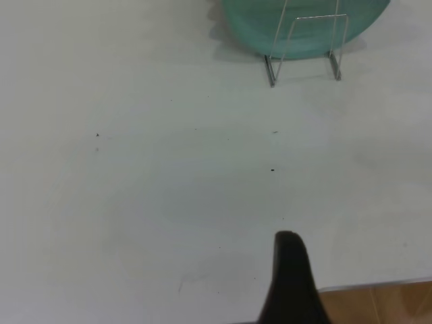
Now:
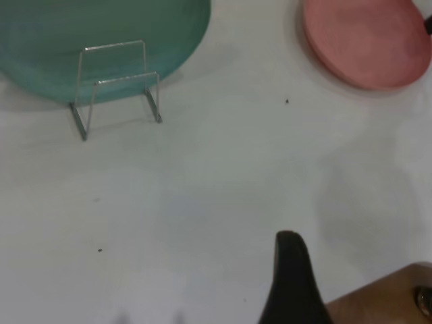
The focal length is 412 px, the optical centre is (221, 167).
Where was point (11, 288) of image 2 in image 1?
[213, 180]
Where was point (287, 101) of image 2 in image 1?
out of view
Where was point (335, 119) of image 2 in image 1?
out of view
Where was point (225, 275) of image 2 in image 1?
[383, 197]
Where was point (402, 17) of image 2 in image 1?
out of view
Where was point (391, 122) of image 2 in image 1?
out of view
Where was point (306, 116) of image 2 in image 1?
out of view
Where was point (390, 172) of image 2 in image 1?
out of view
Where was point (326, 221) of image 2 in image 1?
out of view
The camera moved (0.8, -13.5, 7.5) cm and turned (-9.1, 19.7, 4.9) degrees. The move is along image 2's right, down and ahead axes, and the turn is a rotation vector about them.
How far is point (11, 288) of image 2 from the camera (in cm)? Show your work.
Match in image 1: (213, 180)
Lens distortion: small
Corrected for the turn = (213, 180) rotated by (9.1, -19.7, -4.9) degrees = (62, 119)
Parallax in y = 119 - 288 = -169 px
Pixels from centre = 119 - 167 = -48 px
Depth = (focal length * move down - pixels from centre * move ahead) / parallax = (412 * (-13.5) - (-48) * 7.5) / (-169) = (-5562 - (-360)) / (-169) = -5202 / (-169) = 30.8 cm
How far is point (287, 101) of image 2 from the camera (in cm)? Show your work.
Match in image 1: out of view, so can't triangulate
Depth ≈ 43.5 cm
